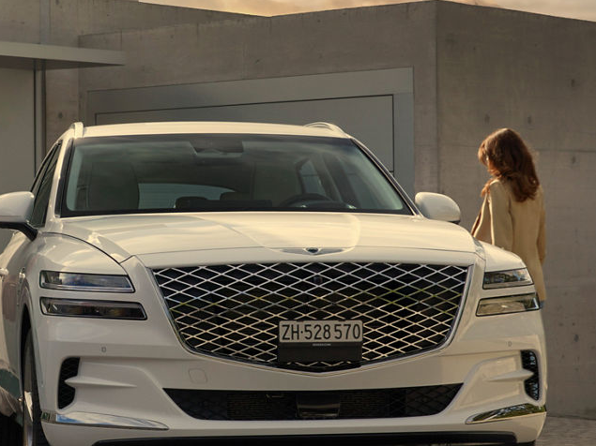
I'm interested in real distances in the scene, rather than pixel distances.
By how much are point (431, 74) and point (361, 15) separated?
3.09 feet

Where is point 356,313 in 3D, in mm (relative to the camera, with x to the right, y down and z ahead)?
(253, 396, 7186)

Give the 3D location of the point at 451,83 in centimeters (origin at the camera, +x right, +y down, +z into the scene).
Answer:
(127, -115, 1369)

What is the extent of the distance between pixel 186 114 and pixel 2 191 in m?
1.88

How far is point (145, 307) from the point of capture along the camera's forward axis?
7031 millimetres

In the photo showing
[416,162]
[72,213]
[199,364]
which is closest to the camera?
[199,364]

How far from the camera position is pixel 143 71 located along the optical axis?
1556 centimetres

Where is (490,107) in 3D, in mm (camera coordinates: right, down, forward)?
(1627, -983, 14094)

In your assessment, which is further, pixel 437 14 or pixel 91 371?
pixel 437 14

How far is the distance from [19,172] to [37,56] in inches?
60.8

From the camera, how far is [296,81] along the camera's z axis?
14507 mm

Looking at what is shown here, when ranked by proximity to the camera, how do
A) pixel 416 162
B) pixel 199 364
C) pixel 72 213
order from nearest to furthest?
pixel 199 364 → pixel 72 213 → pixel 416 162

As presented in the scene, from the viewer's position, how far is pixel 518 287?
7625mm

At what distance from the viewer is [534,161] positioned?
10617 millimetres

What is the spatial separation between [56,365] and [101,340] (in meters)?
0.24

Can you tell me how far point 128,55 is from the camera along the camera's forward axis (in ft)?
51.4

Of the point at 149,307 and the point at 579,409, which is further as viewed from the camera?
the point at 579,409

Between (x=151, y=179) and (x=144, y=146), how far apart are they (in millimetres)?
355

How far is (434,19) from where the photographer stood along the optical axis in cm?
1355

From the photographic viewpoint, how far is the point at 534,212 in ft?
35.0

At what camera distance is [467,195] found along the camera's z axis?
548 inches

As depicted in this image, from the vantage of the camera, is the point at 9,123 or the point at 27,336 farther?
the point at 9,123

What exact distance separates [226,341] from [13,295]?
1.54m
